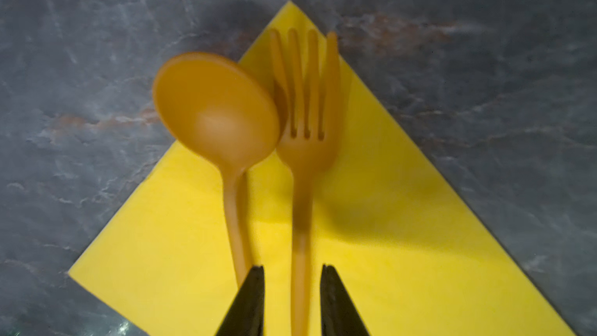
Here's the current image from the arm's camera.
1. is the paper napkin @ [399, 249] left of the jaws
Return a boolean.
false
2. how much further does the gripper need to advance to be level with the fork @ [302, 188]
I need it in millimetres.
17
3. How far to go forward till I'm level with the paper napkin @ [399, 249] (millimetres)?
11
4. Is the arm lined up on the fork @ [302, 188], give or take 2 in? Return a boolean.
true
